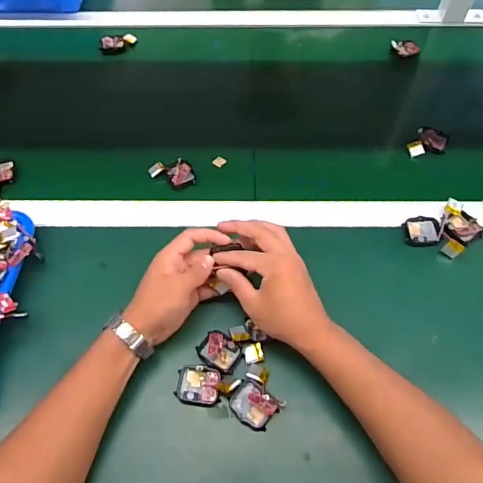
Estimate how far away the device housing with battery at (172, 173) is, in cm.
61.9
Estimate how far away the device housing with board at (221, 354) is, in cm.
48.3
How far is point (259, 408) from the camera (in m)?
0.450
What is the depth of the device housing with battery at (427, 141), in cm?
65.0
